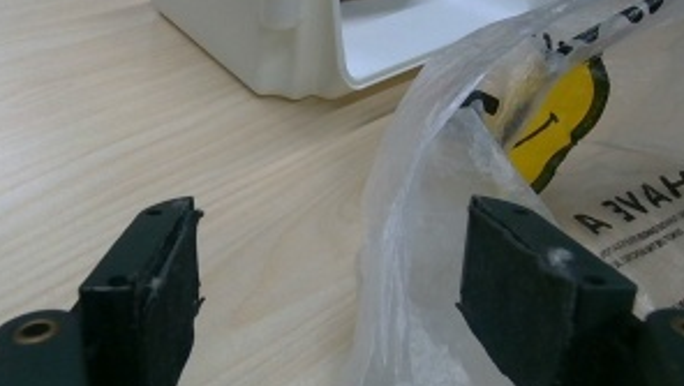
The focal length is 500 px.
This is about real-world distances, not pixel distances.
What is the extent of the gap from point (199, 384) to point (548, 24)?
0.185 meters

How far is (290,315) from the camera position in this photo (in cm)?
19.6

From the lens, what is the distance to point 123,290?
0.064m

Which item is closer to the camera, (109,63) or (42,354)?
(42,354)

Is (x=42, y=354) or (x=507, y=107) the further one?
(x=507, y=107)

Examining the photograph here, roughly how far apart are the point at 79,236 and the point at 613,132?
0.830ft

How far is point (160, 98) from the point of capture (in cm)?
28.5

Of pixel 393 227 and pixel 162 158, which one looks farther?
pixel 162 158

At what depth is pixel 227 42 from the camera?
0.289 m

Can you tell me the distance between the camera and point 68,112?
26.5 centimetres

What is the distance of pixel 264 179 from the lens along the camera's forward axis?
0.248 meters

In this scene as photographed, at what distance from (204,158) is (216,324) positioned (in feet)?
0.320

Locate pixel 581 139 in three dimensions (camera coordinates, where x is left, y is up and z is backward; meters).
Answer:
(-0.115, 0.026, -0.256)

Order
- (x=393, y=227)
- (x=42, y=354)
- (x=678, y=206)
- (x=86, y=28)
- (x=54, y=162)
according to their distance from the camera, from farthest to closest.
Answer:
(x=86, y=28) > (x=678, y=206) > (x=54, y=162) > (x=393, y=227) > (x=42, y=354)

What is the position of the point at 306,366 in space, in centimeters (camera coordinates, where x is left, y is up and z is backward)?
(1.3, -6.3, -18.2)

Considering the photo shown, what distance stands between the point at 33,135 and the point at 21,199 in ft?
0.159

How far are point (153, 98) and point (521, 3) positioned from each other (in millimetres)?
306

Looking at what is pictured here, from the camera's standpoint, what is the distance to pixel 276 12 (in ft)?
0.780

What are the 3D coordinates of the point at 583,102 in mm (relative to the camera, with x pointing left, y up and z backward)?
(-112, 42, -247)

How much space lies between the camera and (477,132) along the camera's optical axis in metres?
0.147

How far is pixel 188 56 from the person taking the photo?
1.052 feet

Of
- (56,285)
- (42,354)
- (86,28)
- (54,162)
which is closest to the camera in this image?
(42,354)

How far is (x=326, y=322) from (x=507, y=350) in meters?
0.115
